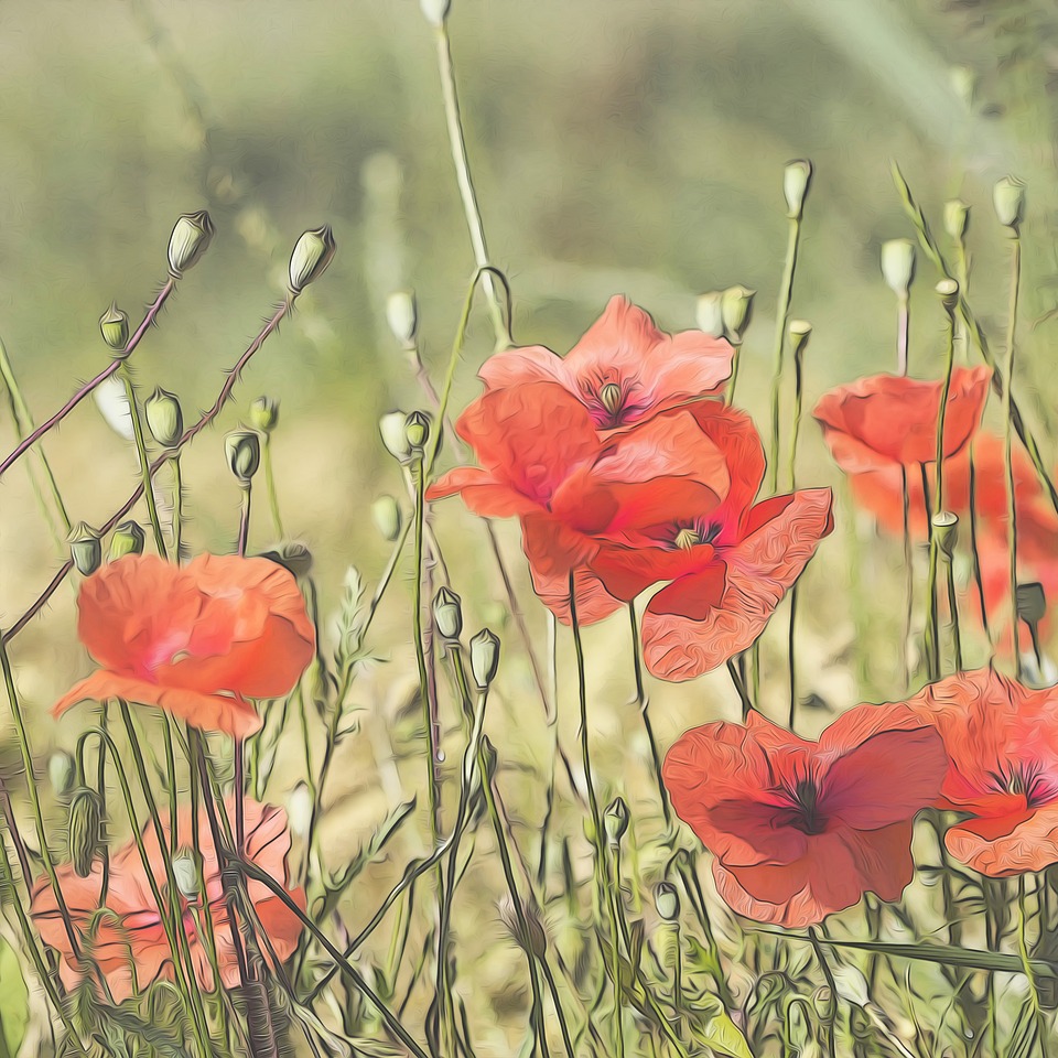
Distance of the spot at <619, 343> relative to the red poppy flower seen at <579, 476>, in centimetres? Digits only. 7.4
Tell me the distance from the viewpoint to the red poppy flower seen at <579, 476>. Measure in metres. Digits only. 0.433
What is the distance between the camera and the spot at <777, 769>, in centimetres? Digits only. 44.3
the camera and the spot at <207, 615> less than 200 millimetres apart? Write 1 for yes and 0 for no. 0
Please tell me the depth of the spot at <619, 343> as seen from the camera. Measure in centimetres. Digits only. 49.6
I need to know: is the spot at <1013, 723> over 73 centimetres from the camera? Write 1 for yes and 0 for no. 0
